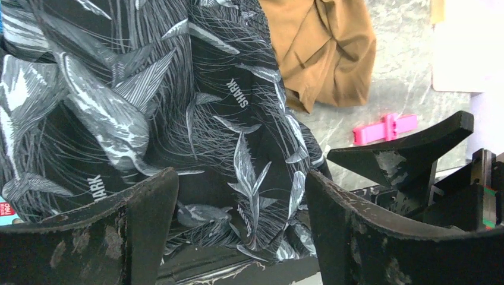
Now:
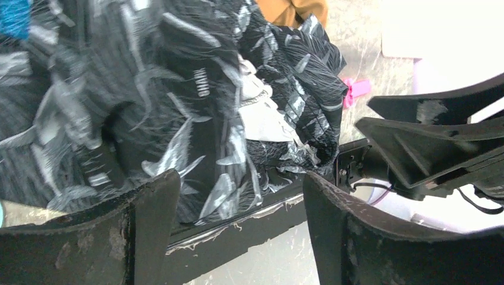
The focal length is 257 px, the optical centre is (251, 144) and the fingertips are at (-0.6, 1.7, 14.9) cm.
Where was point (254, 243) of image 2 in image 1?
[278, 283]
